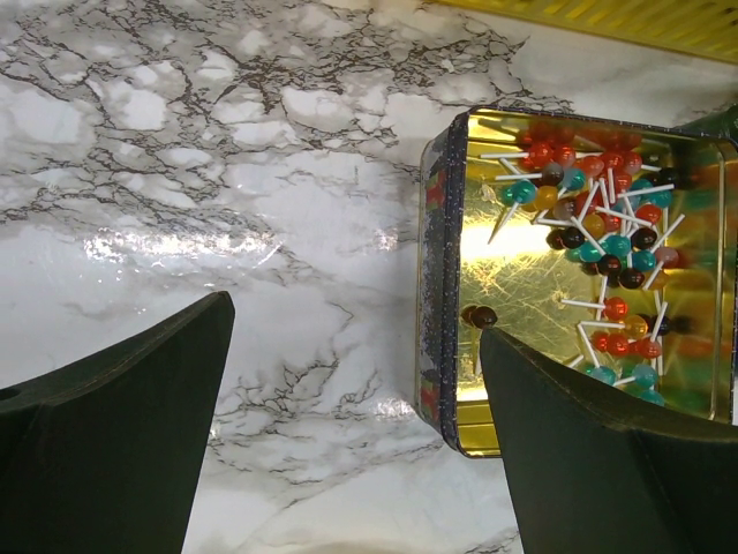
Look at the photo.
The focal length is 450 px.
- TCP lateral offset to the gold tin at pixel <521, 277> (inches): 3.8 right
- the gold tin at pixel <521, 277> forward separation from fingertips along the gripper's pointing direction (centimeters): 9.7
